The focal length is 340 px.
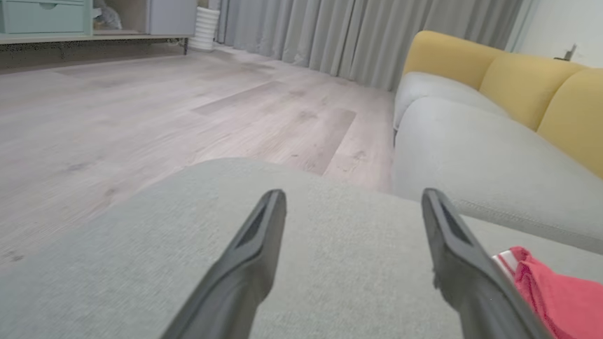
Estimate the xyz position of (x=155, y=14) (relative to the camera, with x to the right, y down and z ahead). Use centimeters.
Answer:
(-93.9, -101.1, 236.8)

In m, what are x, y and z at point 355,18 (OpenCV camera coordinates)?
(0.547, -1.540, 3.449)

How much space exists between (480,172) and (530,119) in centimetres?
115.9

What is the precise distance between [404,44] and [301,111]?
1.918 m

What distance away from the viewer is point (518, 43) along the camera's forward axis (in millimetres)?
2837

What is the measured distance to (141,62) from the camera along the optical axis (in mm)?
2382

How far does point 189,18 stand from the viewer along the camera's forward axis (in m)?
2.728

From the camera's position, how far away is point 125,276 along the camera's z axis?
258 mm

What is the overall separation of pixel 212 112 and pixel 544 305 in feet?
5.577

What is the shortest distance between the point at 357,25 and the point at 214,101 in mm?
2158

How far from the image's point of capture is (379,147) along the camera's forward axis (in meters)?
1.789

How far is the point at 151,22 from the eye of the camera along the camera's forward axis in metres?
2.372

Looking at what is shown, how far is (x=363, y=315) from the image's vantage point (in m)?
0.242

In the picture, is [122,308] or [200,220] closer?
[122,308]

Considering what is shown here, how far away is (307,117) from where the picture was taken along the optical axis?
6.644ft

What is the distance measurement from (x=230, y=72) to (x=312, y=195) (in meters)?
2.424

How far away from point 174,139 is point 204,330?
4.613 ft

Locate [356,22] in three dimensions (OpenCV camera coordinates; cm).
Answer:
(56.3, -150.0, 345.5)

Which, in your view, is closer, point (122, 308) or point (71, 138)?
point (122, 308)

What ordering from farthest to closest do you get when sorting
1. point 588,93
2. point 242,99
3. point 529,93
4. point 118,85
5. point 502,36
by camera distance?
1. point 502,36
2. point 242,99
3. point 118,85
4. point 529,93
5. point 588,93

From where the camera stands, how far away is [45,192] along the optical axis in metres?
0.936

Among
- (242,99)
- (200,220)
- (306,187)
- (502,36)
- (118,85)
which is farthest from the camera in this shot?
(502,36)

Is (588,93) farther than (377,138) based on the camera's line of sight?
No
